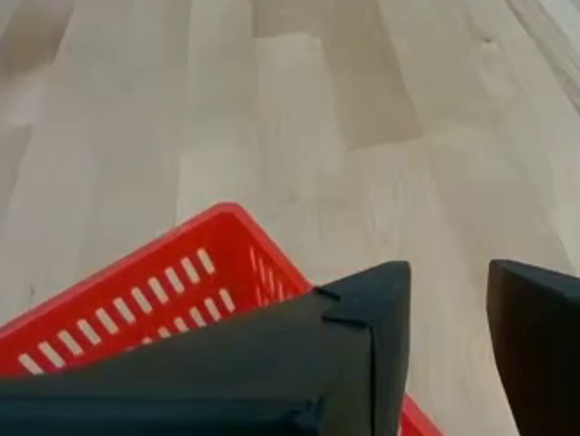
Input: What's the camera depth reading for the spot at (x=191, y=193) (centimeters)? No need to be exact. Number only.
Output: 33
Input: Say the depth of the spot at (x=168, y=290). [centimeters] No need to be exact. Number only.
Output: 24
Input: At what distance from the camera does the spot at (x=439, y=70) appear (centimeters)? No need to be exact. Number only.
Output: 38
